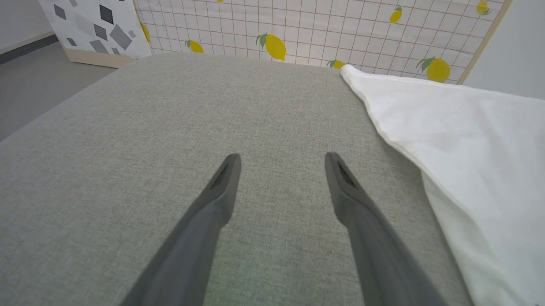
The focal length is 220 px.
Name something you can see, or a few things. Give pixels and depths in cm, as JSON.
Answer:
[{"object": "lemon-print grid panel", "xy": [303, 24], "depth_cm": 73.6}, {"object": "garment", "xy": [479, 148], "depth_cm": 19.5}]

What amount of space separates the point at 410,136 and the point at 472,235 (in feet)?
0.326

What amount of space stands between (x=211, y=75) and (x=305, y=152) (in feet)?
0.639

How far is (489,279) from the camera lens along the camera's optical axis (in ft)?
0.386

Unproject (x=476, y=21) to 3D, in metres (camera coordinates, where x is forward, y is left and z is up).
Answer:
(0.607, -0.623, 0.401)

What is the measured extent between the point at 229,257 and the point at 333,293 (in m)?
0.062

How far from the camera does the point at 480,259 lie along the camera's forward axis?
0.123 m

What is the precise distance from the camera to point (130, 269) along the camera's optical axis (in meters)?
0.127

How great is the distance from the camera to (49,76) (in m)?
1.053

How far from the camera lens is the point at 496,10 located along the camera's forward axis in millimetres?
574

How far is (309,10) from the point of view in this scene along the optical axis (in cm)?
70.1

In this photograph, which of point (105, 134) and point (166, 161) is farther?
point (105, 134)

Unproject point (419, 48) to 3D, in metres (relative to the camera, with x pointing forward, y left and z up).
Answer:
(0.698, -0.497, 0.353)

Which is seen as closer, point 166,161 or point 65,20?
point 166,161

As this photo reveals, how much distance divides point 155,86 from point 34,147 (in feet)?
0.458

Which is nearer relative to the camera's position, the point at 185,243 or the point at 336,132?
the point at 185,243

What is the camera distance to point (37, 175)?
174 millimetres

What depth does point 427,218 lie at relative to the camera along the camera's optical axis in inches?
5.89
